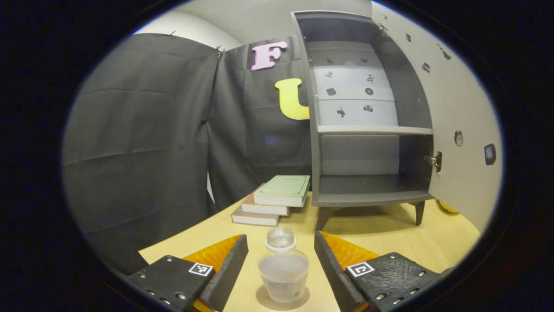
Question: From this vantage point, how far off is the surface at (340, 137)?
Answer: 0.287 metres

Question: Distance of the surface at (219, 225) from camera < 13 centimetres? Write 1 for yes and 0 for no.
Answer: 0

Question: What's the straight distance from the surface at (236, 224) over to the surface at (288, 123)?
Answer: 0.334 metres

